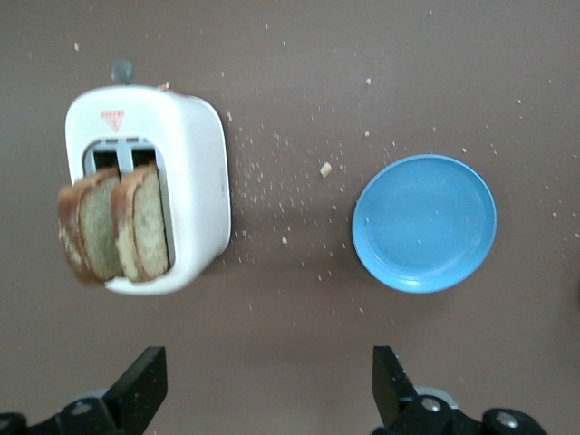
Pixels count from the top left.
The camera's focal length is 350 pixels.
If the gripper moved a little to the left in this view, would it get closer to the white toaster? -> yes
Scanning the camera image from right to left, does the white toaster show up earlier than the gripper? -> no
